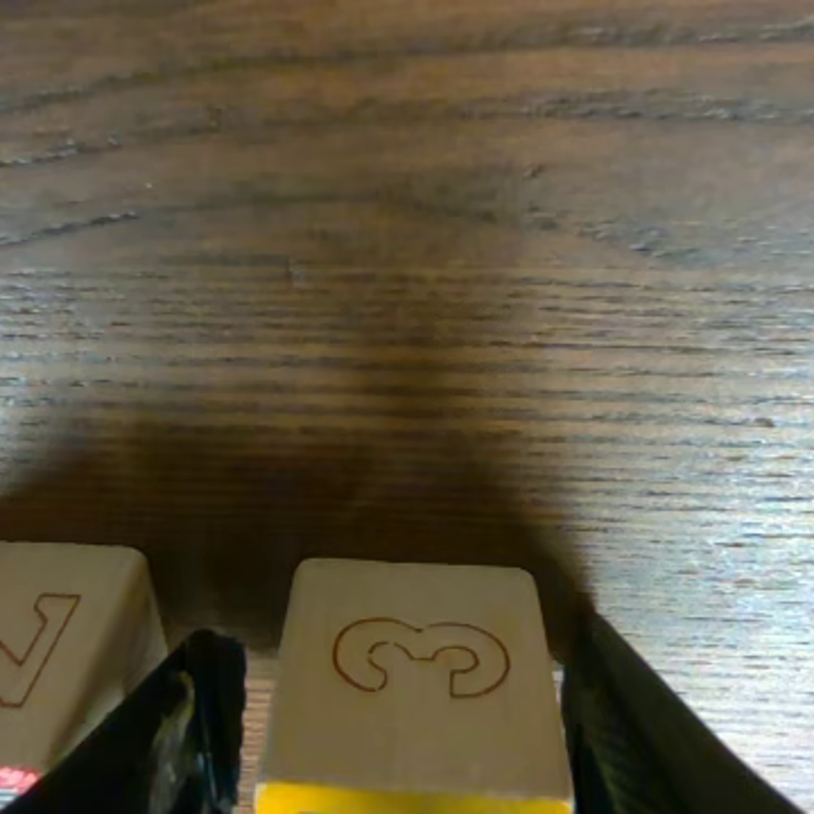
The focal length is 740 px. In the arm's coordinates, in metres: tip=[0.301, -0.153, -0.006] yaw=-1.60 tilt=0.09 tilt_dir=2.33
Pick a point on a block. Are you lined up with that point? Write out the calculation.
Block: pixel (412, 708)
Spot straight below the gripper: (371, 642)
Gap right in the picture ≈ 0.006 m
Gap up in the picture ≈ 0.014 m (measured in the arm's xy plane; from this camera angle, the point appears below the landing spot)
Picture right, in the arm's axes = (cos(yaw), sin(yaw)) = (cos(-1.60), sin(-1.60)) = (-0.029, -1.000)
Picture up, in the arm's axes = (-sin(yaw), cos(yaw)) = (1.000, -0.029)
Move = gap right × picture right + gap up × picture up = 0.006 × (-0.029, -1.000) + 0.014 × (1.000, -0.029) = (0.014, -0.006) m
Goal = tip + move = (0.301, -0.153) + (0.014, -0.006) = (0.315, -0.159) m
Distance to move = √(0.014² + (-0.006)²) = 0.015 m
Lined up (within 0.02 m)? 0.015 < 0.02, so yes
